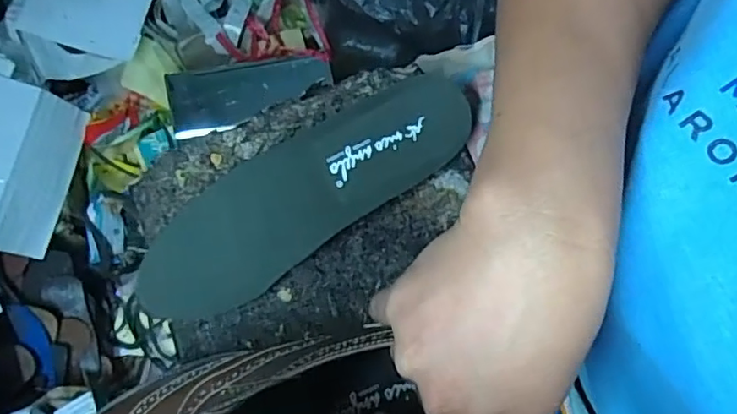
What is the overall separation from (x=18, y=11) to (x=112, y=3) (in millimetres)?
125

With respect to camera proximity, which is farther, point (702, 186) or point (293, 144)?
point (293, 144)

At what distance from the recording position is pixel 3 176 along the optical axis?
706mm

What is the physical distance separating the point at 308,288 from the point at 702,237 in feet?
0.81

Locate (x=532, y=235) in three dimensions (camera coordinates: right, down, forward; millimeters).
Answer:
(60, 10, 207)

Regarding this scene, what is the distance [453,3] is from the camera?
28.54 inches

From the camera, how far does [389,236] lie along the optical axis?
39.0 centimetres

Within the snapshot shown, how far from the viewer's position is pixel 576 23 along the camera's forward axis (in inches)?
9.30

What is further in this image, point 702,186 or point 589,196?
point 702,186

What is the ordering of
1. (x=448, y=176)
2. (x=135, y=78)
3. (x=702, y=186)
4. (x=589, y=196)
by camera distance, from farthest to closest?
(x=135, y=78), (x=448, y=176), (x=702, y=186), (x=589, y=196)

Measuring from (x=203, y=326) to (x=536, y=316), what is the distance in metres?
0.28

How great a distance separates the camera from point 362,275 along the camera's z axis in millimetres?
390

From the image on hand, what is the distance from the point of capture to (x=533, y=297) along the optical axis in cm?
21.0

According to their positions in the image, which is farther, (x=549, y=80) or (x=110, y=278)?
(x=110, y=278)

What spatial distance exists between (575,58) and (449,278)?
104 mm

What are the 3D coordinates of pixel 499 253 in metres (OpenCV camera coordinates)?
(0.049, 0.018, 0.213)

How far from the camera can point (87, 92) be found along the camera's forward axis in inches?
32.96

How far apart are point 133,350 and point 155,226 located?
498 millimetres

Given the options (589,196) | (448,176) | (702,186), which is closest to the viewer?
(589,196)

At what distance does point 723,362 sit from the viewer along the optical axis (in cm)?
23.7

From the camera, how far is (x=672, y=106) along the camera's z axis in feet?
0.74

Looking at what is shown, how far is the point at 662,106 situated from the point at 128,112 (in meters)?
0.76

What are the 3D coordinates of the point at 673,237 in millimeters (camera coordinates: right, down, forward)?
(131, 13, 243)
